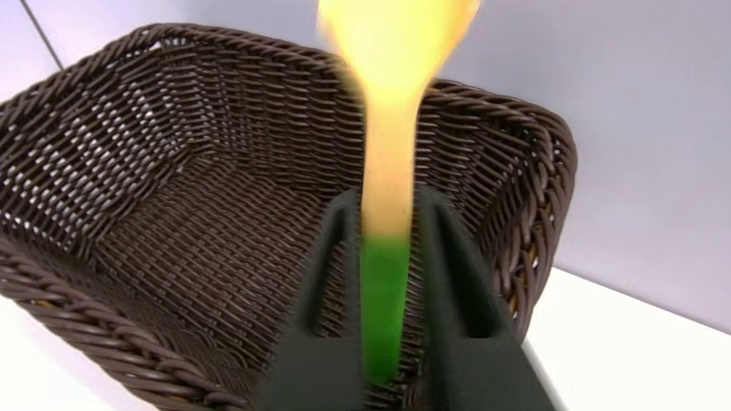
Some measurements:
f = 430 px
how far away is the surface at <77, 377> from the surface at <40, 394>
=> about 2.0 cm
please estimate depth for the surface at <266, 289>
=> about 26.5 cm
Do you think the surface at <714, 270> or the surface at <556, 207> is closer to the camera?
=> the surface at <556, 207>
